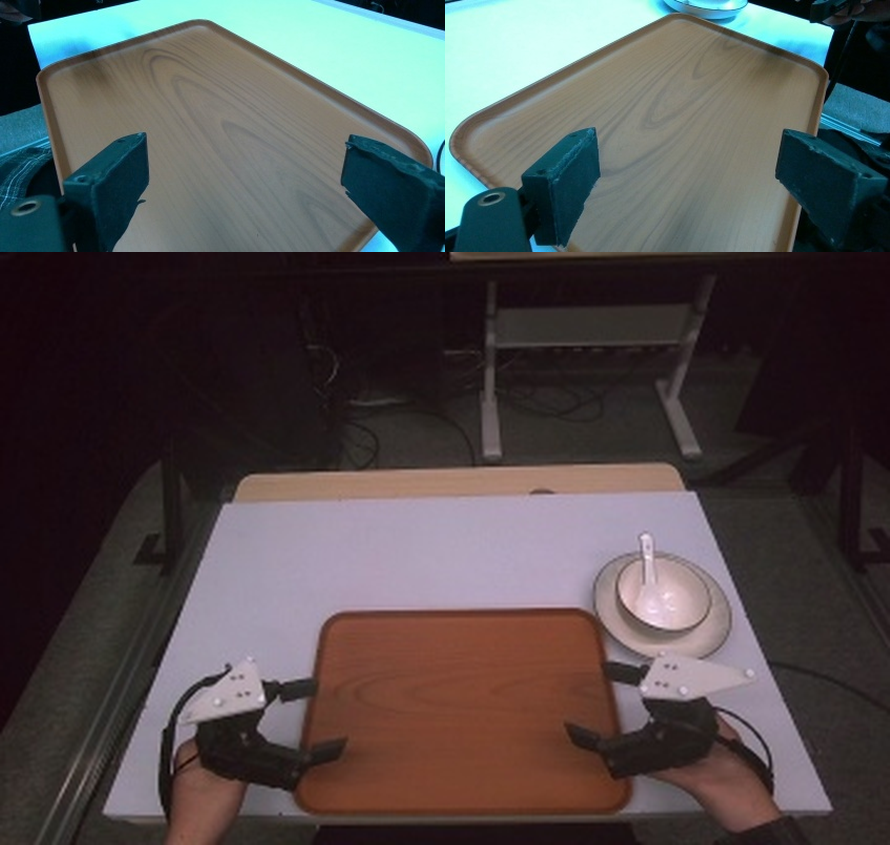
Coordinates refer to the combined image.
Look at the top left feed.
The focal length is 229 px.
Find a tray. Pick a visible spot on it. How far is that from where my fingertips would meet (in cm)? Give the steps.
Where the fingertips would meet: at (240, 143), depth ≈ 11.2 cm
Tray: at (210, 130), depth ≈ 22.6 cm
Forward = object depth − fingertip depth = 22.6 − 11.2 = 11.4 cm
Right of the fingertips ≈ -2.0 cm
Down from the fingertips ≈ -0.4 cm
Distance = √(forward² + right² + down²) = √(11.4² + (-2.0)² + (-0.4)²) = 11.6 cm
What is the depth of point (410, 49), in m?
0.311
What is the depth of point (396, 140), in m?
0.202
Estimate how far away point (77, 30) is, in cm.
41.7
